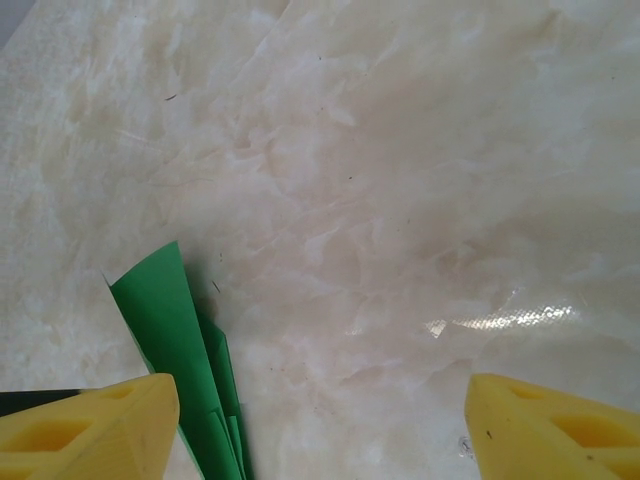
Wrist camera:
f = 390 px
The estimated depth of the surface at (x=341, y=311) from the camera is 0.179 metres.
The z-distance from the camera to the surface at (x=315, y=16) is 0.208 metres.
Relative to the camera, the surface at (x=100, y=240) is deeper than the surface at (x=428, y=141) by 0.146 metres.
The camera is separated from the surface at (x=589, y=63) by 0.134 metres.
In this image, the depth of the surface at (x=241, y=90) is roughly 0.235 metres.
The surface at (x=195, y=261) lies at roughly 0.242 metres from the camera.
